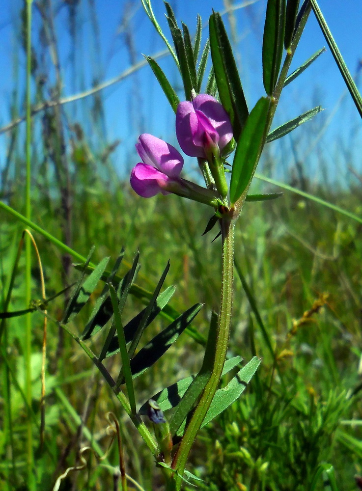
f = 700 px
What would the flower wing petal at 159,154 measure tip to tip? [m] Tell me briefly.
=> around 0.011 meters
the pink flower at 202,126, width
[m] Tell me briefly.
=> 0.010 meters or so.
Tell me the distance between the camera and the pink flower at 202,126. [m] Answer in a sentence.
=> It's about 0.131 meters away.
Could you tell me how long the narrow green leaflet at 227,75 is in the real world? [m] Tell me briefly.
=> Maybe 0.024 meters.
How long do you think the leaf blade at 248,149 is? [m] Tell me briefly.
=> Best guess, 0.020 meters.
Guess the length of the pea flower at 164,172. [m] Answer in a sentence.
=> I'd guess 0.020 meters.
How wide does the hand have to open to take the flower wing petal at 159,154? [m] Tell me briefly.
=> Close to 0.005 meters.
